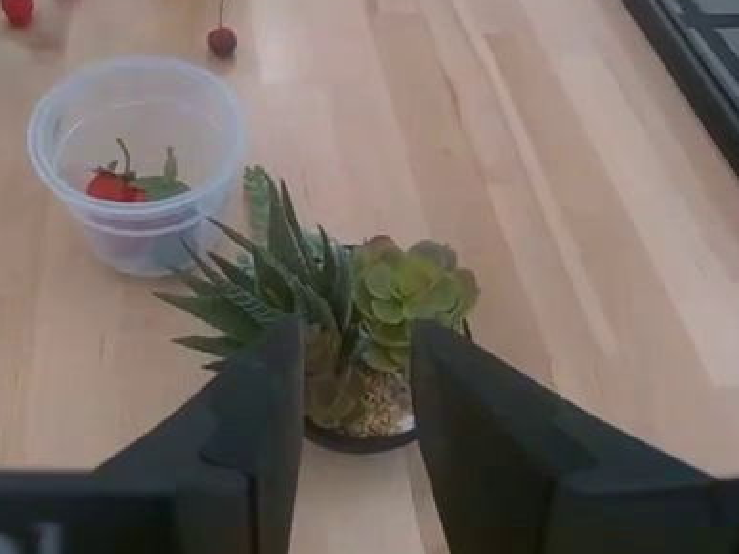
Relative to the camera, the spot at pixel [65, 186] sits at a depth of 27.6 centimeters.
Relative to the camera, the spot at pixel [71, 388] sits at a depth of 30.1 centimeters.
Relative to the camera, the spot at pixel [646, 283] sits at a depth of 40.9 centimeters.
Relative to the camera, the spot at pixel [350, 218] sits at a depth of 39.2 centimeters.
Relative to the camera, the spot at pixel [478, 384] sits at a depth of 8.2 centimeters.
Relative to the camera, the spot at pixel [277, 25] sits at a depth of 48.2 centimeters.
